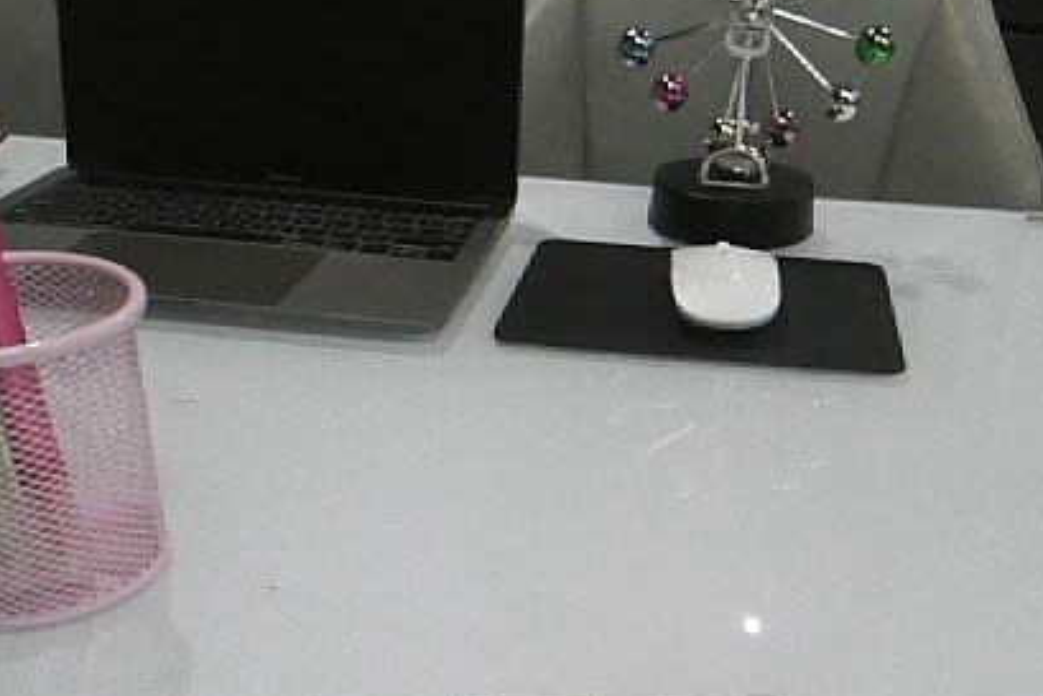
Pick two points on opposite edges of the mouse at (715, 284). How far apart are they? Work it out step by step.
Physical size ~ 5.6 cm
Edges: (671, 284), (779, 284)
Size in pixels = 779 - 671 = 108 px
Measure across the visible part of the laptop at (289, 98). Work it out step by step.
Physical size ~ 29.6 cm
Edges: (64, 90), (518, 107)
Size in pixels = sqrt((518 - 64)**2 + (107 - 90)**2) = 454 px
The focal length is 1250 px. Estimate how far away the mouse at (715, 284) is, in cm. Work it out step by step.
Depth = focal length * physical size / size in pixels = 1250 * 5.6 / 108 = 64.8 cm
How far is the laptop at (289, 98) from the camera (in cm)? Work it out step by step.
Depth = focal length * physical size / size in pixels = 1250 * 29.6 / 454 = 81.5 cm
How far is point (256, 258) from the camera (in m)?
0.694
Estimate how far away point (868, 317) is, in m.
0.679
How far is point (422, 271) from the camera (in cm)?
69.2
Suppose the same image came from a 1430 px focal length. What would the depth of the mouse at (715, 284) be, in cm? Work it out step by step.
Depth = focal length * physical size / size in pixels = 1430 * 5.6 / 108 = 74.1 cm
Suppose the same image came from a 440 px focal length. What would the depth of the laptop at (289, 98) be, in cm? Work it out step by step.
Depth = focal length * physical size / size in pixels = 440 * 29.6 / 454 = 28.7 cm
